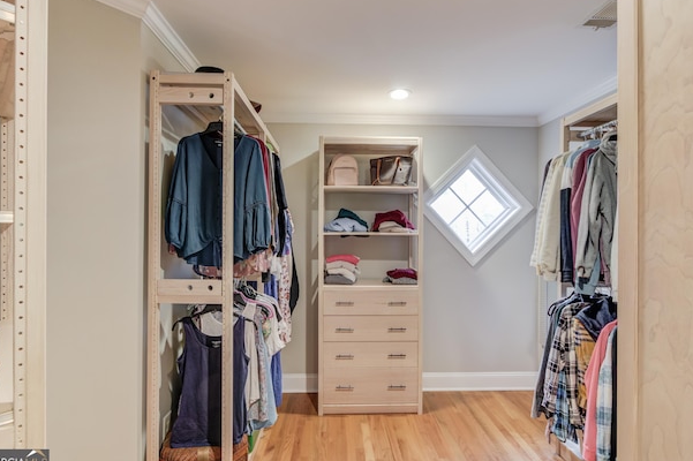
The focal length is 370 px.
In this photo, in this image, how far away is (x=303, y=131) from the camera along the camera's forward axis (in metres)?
3.33

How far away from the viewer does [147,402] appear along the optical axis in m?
1.69

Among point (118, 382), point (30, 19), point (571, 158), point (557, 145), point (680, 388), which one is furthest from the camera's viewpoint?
point (557, 145)

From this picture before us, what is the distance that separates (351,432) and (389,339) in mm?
698

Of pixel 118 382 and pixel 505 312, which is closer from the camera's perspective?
pixel 118 382

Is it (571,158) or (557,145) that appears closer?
(571,158)

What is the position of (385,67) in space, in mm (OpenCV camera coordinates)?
(243, -1011, 2303)

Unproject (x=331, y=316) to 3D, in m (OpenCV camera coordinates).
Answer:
(-0.12, 0.66, 2.87)

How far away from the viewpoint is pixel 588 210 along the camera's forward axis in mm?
1791

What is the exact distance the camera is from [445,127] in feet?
11.2

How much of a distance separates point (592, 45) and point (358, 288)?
6.88 ft

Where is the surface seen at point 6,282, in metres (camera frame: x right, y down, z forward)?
(-0.83, 0.13, 0.90)

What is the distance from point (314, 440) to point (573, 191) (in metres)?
2.21

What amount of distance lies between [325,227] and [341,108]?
103cm

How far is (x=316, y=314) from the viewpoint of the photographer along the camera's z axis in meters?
3.35

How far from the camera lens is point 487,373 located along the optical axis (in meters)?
3.40

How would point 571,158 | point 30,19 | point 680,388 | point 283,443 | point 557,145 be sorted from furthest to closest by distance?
point 557,145 > point 283,443 > point 571,158 > point 30,19 > point 680,388

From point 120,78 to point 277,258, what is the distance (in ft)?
3.90

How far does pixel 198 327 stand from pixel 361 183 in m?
1.91

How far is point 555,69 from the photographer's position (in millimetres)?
2351

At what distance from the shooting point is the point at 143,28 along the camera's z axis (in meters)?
1.65

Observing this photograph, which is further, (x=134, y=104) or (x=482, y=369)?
(x=482, y=369)

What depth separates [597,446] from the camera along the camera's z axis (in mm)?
1593
